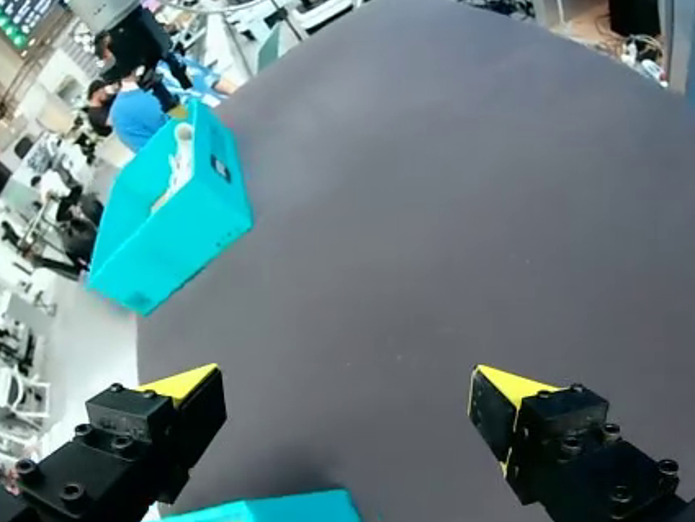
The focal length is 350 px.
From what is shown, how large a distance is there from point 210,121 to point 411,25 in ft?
1.681

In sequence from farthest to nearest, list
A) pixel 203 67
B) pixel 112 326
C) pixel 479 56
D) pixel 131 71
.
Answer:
pixel 112 326, pixel 203 67, pixel 479 56, pixel 131 71

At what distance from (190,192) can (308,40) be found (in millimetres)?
738

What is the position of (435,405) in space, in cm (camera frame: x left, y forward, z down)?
(-8.2, 29.6, 13.5)

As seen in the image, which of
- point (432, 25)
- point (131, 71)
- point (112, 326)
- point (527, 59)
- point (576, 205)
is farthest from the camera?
point (112, 326)

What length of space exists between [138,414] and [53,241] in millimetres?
5937

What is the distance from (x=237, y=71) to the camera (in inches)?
87.55

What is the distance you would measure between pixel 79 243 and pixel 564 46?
178.8cm

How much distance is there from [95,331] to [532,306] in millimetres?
3384

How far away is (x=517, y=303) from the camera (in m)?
0.302

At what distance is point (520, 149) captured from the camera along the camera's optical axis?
0.376m

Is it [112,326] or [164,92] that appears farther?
[112,326]

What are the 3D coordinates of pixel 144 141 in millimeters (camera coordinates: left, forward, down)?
(829, 1174, -474)

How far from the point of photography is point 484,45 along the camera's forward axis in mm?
508

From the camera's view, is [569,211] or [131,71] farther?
[131,71]

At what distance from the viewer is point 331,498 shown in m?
0.265

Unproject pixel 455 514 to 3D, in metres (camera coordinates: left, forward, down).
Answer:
(-0.094, 0.235, 0.226)

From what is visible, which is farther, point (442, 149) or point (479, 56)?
point (479, 56)

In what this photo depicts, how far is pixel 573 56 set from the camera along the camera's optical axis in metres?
0.399

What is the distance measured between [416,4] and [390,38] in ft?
0.647

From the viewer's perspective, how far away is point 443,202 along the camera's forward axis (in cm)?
39.7

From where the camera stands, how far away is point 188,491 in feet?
1.192

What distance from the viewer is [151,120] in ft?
3.784
